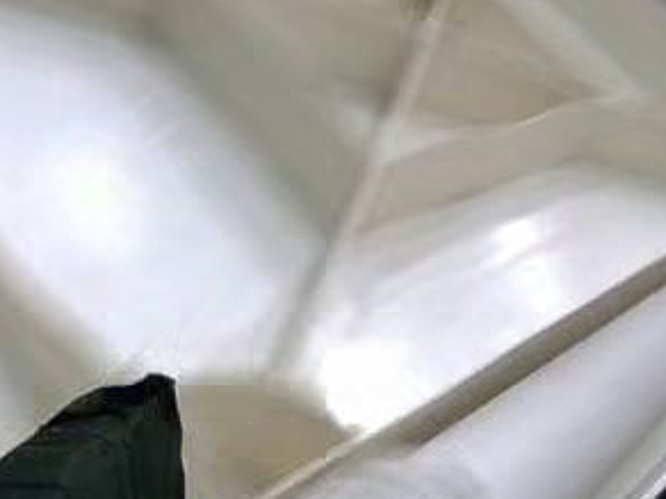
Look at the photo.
depth to point (267, 208)	242 millimetres.
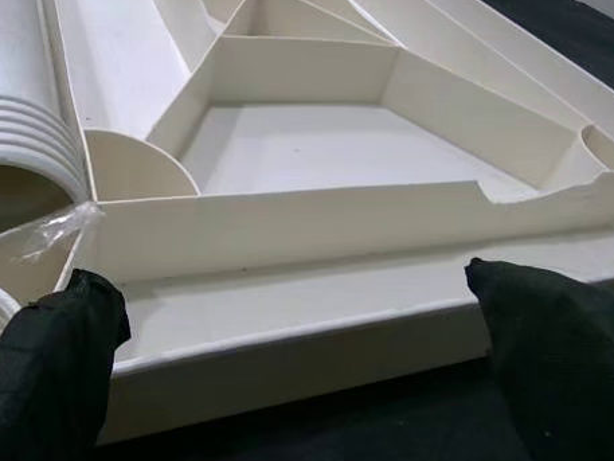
depth to point (422, 136)	294 millimetres.
